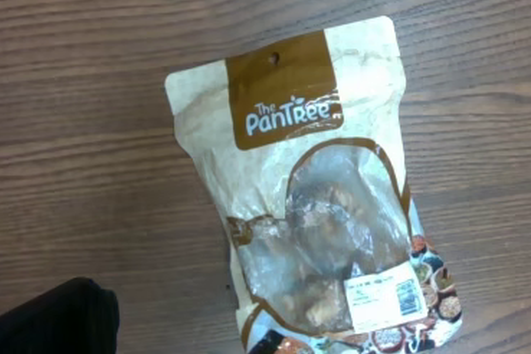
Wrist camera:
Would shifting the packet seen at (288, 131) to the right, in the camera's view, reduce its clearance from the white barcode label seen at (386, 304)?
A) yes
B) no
A
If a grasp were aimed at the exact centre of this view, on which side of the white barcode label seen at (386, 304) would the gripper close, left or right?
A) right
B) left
B
